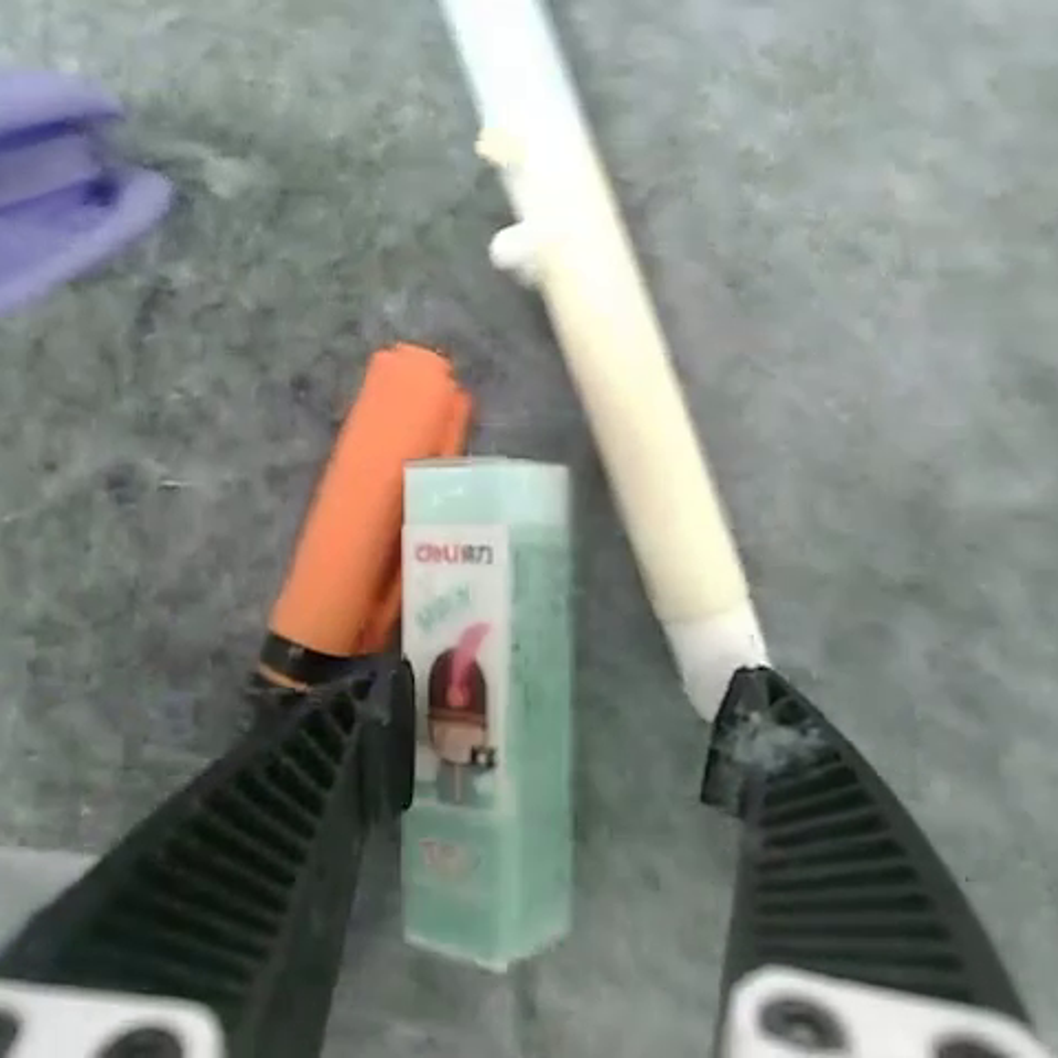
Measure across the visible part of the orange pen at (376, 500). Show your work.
Real size ~ 4.2 cm
Edges: (320, 654), (432, 352)
Size in the image = sqrt((432 - 320)**2 + (654 - 352)**2) = 322 px
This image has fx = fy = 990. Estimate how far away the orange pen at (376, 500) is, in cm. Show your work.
Depth = focal length * real size / size in the image = 990 * 4.2 / 322 = 12.9 cm
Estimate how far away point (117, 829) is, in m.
0.138
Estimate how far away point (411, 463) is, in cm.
12.8
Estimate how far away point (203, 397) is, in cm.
14.0
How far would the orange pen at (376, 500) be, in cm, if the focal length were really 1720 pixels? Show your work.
Depth = focal length * real size / size in the image = 1720 * 4.2 / 322 = 22.4 cm
